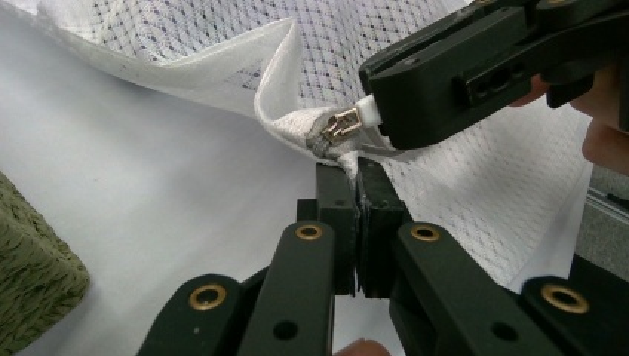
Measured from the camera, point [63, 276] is eleven centimetres away.
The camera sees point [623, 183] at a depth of one hundred twelve centimetres.
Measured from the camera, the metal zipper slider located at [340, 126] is ten centimetres away.
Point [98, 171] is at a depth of sixteen centimetres.
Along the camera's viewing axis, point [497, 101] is eleven centimetres out.
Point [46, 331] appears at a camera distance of twelve centimetres.
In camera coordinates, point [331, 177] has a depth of ten centimetres.
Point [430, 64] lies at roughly eight centimetres from the camera.
